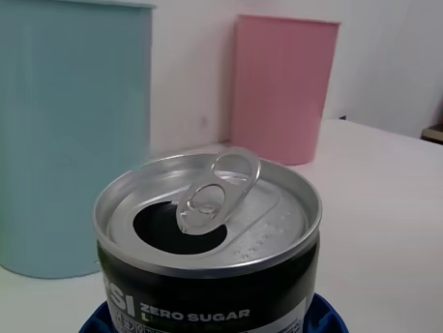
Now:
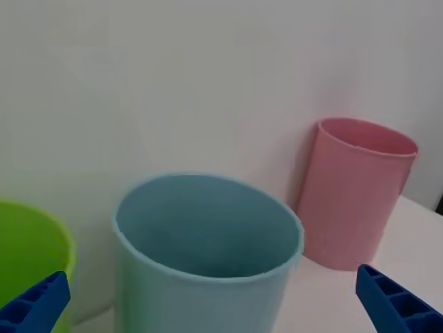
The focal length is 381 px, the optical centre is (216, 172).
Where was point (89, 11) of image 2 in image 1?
out of view
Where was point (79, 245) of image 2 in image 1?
out of view
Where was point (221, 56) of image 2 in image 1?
out of view
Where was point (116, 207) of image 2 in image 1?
out of view
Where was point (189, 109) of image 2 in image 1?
out of view
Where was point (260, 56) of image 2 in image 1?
out of view
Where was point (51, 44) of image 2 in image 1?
out of view
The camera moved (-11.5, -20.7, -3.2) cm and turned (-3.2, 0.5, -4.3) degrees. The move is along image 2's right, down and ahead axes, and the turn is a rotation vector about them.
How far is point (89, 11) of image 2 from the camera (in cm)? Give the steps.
In image 1: out of view, so can't triangulate
Depth by eye ≈ 33.8 cm
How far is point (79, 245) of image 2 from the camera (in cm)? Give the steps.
In image 1: out of view, so can't triangulate
Depth by eye ≈ 44.2 cm
